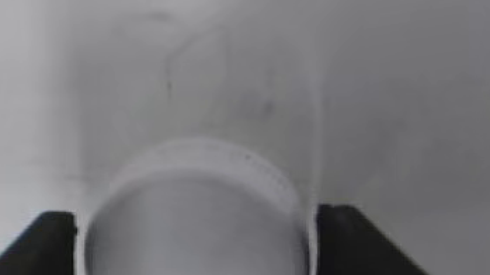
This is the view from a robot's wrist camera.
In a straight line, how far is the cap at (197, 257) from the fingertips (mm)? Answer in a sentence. From the fingertips, the distance to the cap at (197, 257) comes to 9 mm.
